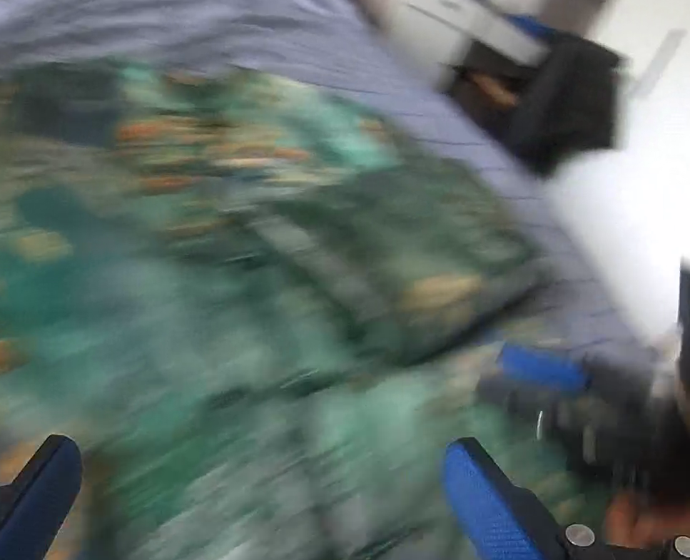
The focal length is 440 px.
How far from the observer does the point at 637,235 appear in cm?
191.3

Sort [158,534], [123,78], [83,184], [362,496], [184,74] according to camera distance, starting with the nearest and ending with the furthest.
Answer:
[158,534], [362,496], [83,184], [123,78], [184,74]

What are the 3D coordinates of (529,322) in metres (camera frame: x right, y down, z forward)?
(0.188, 0.039, 0.422)

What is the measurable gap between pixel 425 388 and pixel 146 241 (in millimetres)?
197

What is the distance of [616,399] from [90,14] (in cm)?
81.5

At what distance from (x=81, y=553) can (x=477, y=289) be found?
1.058ft

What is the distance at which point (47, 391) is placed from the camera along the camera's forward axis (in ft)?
0.54

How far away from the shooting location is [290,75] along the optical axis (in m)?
0.61

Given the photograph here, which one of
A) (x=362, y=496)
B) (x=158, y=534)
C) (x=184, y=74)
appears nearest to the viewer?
(x=158, y=534)

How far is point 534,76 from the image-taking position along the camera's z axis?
5.787 feet

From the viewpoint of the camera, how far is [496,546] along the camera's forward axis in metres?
0.08

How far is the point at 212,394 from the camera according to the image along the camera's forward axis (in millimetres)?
207

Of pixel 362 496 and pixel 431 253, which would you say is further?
pixel 431 253

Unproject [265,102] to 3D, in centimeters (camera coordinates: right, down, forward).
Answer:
(-7.9, -19.1, 44.5)

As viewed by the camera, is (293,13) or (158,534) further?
(293,13)

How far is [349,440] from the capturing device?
22.5 cm

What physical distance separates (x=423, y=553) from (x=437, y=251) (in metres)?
0.24

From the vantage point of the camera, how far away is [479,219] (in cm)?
42.7

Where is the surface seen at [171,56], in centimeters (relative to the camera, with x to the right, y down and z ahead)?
(-21.5, -30.5, 50.7)

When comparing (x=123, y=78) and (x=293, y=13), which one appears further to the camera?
(x=293, y=13)

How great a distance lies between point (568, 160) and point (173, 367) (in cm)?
251.3

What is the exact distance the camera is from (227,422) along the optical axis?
0.656ft

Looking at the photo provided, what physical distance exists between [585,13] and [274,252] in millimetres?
2966
